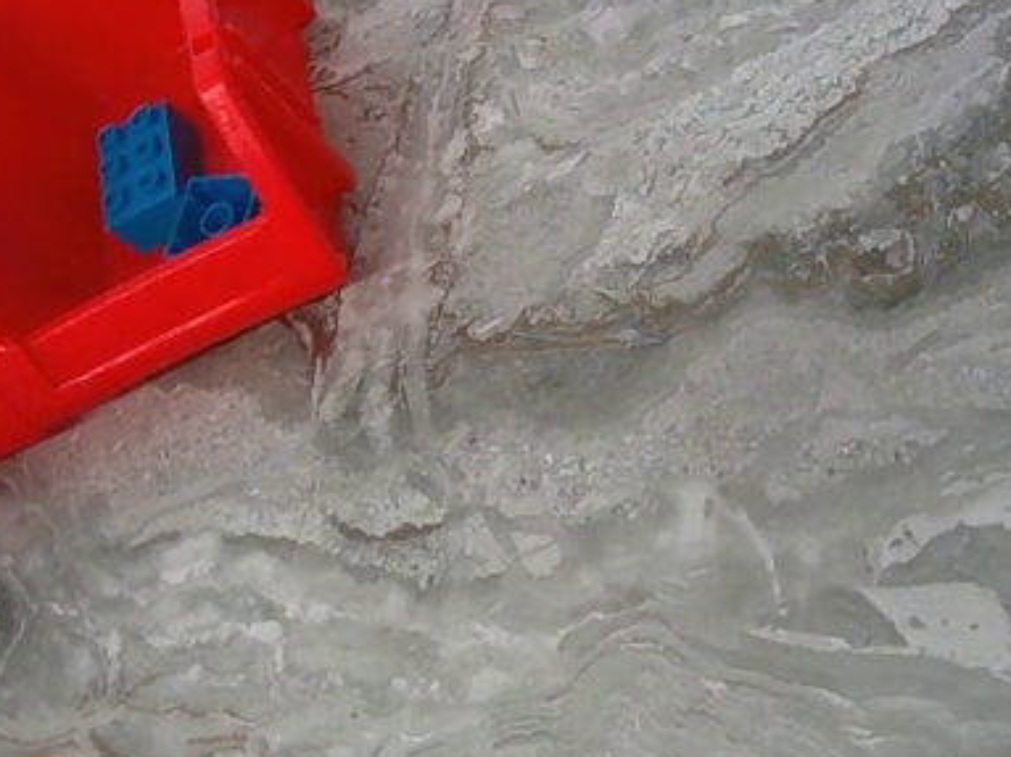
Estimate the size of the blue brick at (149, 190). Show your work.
Actual span ~ 5.4 cm
Endpoints: (149, 106), (149, 251)
Span in pixels = 251 - 106 = 145 px
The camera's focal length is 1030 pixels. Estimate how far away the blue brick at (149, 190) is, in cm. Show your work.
Distance from the camera = focal length * actual span / span in pixels = 1030 * 5.4 / 145 = 38.4 cm
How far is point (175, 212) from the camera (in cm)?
37.2
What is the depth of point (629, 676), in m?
0.268
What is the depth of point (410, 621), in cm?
29.7
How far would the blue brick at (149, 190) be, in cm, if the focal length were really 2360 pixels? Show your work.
Distance from the camera = focal length * actual span / span in pixels = 2360 * 5.4 / 145 = 87.9 cm
